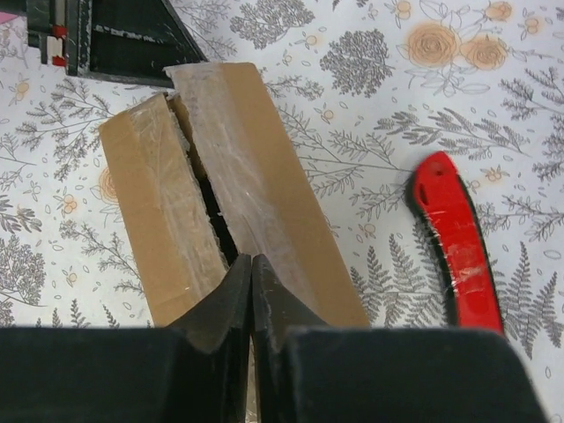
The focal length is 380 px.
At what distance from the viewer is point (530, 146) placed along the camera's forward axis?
11.57 inches

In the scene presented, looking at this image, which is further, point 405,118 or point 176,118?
point 405,118

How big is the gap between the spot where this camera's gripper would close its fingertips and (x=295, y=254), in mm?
35

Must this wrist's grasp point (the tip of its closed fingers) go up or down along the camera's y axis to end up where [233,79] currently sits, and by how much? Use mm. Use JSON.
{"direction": "up", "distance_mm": 87}

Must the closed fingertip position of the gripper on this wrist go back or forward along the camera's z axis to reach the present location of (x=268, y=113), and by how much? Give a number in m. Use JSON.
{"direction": "forward", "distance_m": 0.051}

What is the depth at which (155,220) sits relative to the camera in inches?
7.39

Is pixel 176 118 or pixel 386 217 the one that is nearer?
pixel 176 118

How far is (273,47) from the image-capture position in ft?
1.111

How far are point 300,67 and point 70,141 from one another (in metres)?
0.225

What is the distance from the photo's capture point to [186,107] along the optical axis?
182 mm

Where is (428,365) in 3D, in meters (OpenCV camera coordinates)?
(0.013, 0.013, 0.033)

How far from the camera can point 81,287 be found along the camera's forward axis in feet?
1.032

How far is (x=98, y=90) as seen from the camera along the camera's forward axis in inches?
13.94

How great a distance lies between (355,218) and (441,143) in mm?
88

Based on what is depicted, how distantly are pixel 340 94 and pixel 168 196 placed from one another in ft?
0.635

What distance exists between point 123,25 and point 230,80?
0.062m

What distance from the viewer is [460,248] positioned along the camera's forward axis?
265 mm

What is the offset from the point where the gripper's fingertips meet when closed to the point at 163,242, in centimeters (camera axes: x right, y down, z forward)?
(-4.6, -0.5, 3.4)

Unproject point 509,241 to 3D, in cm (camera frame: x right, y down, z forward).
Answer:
(16.1, 2.2, 28.2)

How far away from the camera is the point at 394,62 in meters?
0.321

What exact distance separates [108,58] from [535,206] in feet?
0.970

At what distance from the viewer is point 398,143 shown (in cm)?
30.7

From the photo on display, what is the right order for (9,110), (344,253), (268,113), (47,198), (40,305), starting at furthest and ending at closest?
(9,110)
(47,198)
(40,305)
(344,253)
(268,113)

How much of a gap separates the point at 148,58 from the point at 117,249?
0.178m

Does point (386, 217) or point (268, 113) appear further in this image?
point (386, 217)

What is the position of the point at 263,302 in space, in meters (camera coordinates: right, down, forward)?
(-0.005, 0.023, 0.097)

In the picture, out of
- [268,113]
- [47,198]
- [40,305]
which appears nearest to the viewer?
[268,113]
